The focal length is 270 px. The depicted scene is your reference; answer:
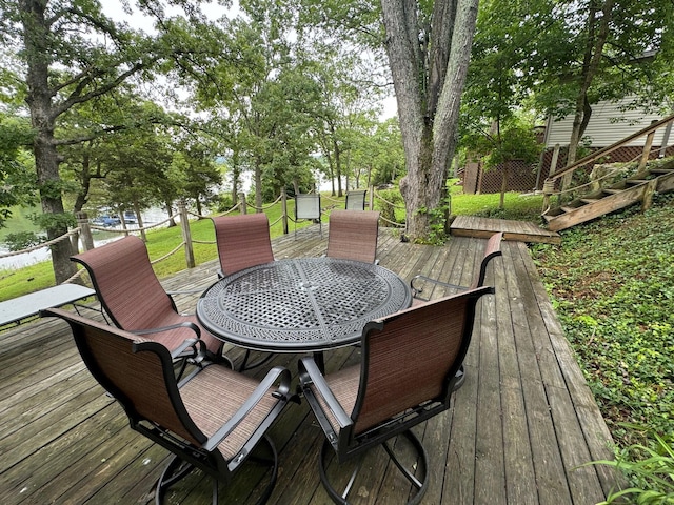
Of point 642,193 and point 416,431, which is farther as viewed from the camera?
point 642,193

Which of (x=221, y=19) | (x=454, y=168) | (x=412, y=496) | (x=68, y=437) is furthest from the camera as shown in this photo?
(x=454, y=168)

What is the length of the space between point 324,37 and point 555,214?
682cm

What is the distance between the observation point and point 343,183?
37.1 m

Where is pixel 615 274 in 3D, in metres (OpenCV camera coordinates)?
(3.45, 0.27, 3.34)

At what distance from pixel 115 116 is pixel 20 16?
1932mm

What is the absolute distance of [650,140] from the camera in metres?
4.55

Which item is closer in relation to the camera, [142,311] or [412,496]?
[412,496]

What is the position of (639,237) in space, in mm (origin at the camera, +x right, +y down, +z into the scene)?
(4352, -220, 3877)

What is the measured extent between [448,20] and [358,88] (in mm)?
4212

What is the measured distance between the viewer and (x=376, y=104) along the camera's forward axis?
18.4 meters

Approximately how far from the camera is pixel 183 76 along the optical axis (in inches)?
260

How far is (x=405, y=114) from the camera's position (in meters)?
4.92

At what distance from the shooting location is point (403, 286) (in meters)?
2.03

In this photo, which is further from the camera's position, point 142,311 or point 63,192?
point 63,192

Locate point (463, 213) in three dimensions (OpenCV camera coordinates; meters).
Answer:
(4.14, -1.29, 8.80)

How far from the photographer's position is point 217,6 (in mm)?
5969

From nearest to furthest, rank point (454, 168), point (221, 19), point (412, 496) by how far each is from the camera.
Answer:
point (412, 496) < point (221, 19) < point (454, 168)

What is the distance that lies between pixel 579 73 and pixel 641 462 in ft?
28.0

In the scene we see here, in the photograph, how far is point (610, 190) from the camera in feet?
16.6

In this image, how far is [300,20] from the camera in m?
6.30

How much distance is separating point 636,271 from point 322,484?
13.6 feet

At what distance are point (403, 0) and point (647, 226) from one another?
5.32m
